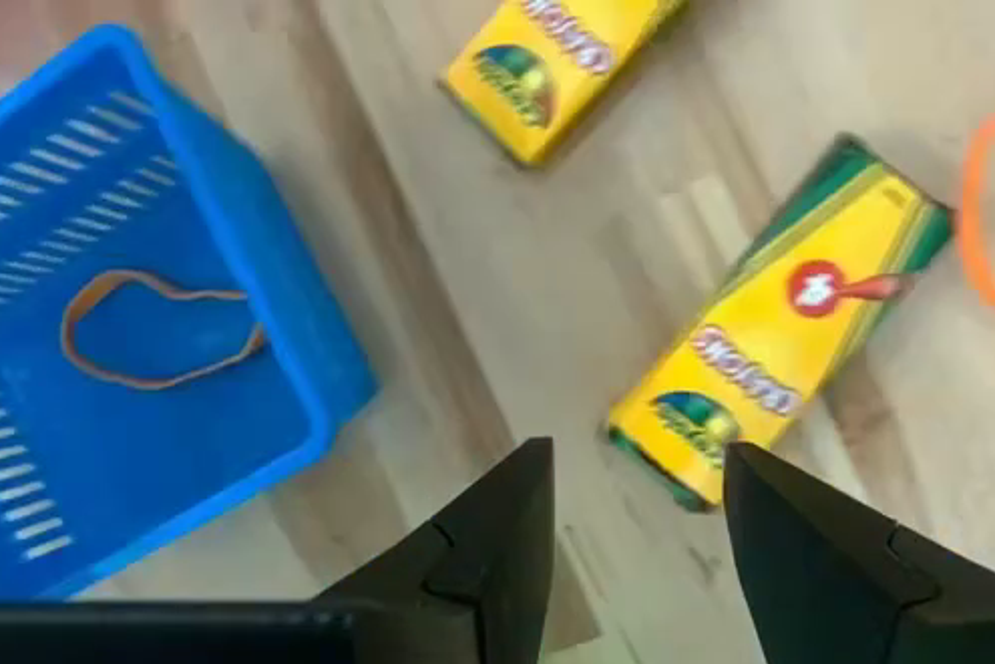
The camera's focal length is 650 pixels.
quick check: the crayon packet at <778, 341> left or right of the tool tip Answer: right
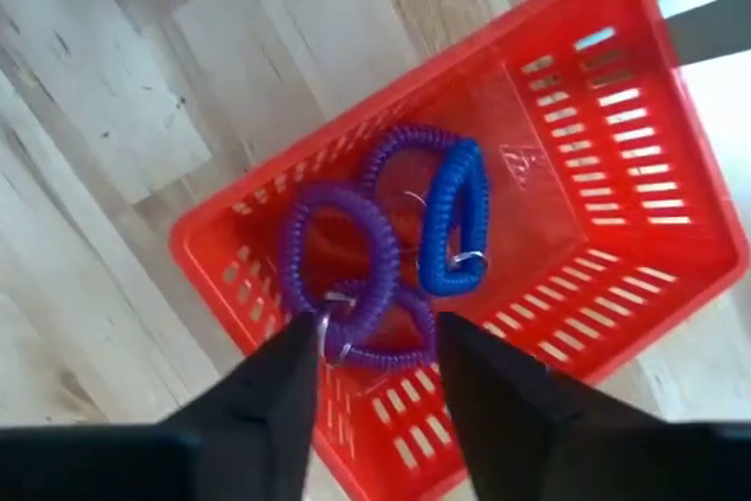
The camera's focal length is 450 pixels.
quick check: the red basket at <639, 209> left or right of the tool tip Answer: right
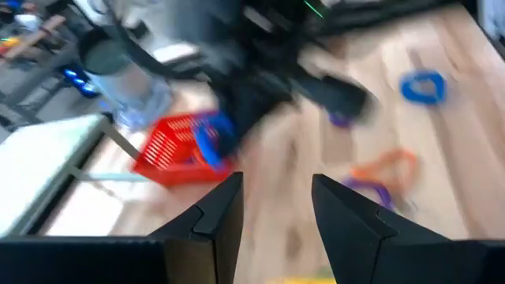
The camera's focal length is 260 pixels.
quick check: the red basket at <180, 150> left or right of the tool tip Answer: left
